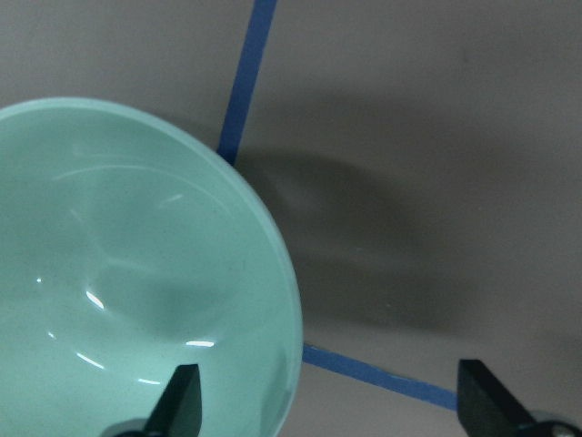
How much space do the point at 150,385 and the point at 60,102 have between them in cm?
13.2

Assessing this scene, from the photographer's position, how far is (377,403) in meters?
0.206

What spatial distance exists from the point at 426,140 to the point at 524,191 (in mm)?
47

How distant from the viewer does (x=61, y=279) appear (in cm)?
19.6

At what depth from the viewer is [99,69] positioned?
0.638 feet

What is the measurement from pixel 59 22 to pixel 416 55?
0.161m

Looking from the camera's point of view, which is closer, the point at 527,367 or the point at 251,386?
the point at 251,386

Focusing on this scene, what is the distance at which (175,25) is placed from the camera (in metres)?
0.187

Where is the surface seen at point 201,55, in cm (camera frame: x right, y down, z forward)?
(-4.1, -7.3, 18.8)

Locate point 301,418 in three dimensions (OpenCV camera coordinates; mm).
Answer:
(4, 100, 213)

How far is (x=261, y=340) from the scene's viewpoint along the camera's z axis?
179mm

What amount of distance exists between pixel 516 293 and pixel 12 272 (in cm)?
22.1

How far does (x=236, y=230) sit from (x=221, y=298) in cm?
3.3

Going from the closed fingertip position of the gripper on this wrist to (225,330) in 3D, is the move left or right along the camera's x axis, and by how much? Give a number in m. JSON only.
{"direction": "left", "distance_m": 0.044}

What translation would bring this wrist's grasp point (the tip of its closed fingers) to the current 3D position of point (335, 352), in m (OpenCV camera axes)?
(0.008, 0.007, 0.045)

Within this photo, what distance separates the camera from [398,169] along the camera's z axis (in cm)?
18.7

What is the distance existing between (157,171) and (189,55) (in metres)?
0.054

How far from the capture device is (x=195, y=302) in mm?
199

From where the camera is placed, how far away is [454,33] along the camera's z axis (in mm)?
175

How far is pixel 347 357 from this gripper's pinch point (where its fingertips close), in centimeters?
4.7

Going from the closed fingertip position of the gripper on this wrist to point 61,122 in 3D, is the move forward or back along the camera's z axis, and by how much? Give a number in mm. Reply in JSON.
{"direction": "back", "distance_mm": 21}

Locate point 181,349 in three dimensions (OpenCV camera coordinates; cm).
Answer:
(-5.3, 6.1, 20.0)

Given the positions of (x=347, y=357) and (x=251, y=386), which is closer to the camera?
(x=251, y=386)

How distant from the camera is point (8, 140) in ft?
0.462
